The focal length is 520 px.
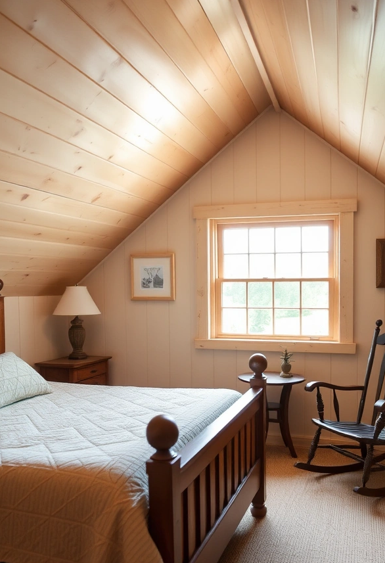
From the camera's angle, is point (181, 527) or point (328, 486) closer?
point (181, 527)

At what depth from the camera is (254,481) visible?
2.96 metres

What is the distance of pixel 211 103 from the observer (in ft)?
12.2

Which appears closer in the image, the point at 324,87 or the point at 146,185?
the point at 324,87

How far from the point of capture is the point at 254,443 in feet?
10.1

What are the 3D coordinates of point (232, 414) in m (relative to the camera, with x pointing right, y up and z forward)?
(0.20, -0.66, 2.56)

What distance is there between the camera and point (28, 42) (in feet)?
7.36

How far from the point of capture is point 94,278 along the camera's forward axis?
4.99m

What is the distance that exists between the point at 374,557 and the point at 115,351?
2977mm

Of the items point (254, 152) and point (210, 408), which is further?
point (254, 152)

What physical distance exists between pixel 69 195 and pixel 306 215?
197 cm

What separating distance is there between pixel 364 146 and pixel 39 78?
6.98 feet

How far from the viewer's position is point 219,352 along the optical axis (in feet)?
15.2

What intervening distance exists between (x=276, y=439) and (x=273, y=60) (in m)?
2.95

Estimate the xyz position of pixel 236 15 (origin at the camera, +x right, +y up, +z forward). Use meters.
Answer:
(0.23, 1.39, 2.84)

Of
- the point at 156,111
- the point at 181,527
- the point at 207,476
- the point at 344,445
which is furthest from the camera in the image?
the point at 344,445

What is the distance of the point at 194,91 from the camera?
3.40m

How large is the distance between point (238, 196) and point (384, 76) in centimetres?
243

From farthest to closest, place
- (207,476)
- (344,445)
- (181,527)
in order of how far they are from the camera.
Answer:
(344,445) → (207,476) → (181,527)

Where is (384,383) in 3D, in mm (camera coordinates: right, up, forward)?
(1500, -796, 4028)

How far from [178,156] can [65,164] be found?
118 centimetres

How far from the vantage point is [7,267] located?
3869 millimetres

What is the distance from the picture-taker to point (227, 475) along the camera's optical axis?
2477mm
